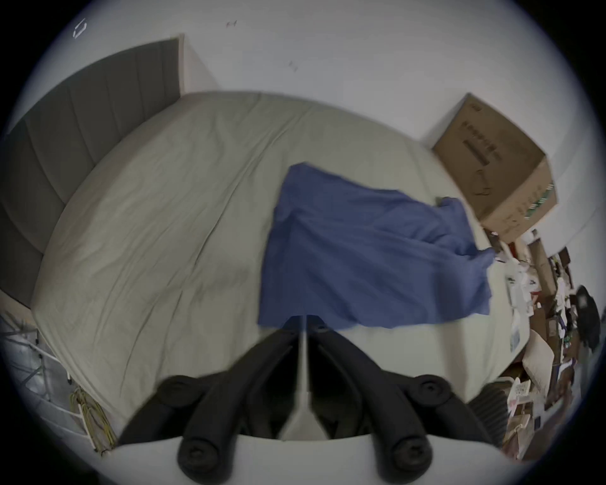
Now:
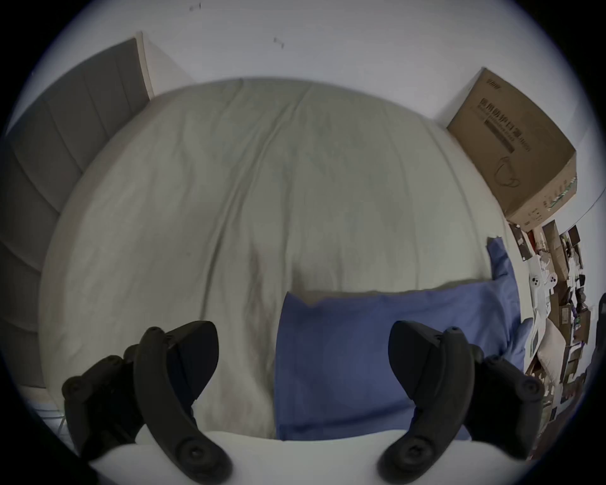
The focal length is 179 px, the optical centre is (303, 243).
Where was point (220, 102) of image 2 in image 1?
[243, 107]
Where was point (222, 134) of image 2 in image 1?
[245, 129]
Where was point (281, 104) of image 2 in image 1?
[289, 115]
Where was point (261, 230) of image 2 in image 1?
[265, 181]
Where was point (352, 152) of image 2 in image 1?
[335, 151]
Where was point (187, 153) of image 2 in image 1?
[218, 136]
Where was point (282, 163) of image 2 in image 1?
[284, 151]
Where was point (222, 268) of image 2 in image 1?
[238, 197]
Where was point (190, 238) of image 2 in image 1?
[218, 180]
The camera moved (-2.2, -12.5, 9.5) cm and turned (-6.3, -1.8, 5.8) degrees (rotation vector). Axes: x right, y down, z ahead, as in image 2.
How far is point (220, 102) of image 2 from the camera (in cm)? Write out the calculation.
Same point in image 1: (243, 107)
Lens distortion: too large to triangulate
Estimated depth ≈ 35.5 cm
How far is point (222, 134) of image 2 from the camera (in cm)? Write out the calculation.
Same point in image 1: (245, 129)
Lens distortion: too large to triangulate
Estimated depth ≈ 28.3 cm
